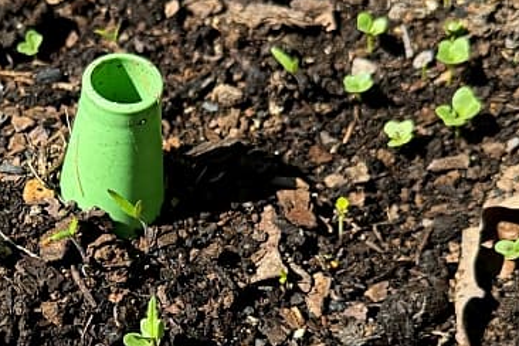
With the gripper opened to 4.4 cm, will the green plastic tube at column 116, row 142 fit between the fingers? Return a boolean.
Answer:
True
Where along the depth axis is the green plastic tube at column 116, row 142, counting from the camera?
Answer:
Around 44.6 cm.
